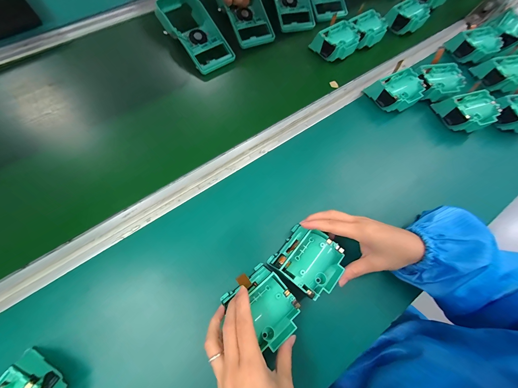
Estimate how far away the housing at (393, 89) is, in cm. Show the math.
Edge pixels: (376, 105), (422, 80)
Physical size ≈ 9.6 cm
Size in pixels = sqrt((422 - 376)^2 + (105 - 80)^2) = 52 px
Focal length ≈ 220 px
Distance from the camera = focal length * physical size / size in pixels = 220 * 9.6 / 52 = 40.6 cm
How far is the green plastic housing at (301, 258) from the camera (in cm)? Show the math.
Edge pixels: (286, 241), (337, 283)
Physical size ≈ 8.7 cm
Size in pixels = sqrt((337 - 286)^2 + (283 - 241)^2) = 66 px
Distance from the camera = focal length * physical size / size in pixels = 220 * 8.7 / 66 = 29.0 cm
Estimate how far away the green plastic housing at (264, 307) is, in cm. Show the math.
Edge pixels: (238, 276), (289, 337)
Physical size ≈ 9.6 cm
Size in pixels = sqrt((289 - 238)^2 + (337 - 276)^2) = 80 px
Distance from the camera = focal length * physical size / size in pixels = 220 * 9.6 / 80 = 26.4 cm
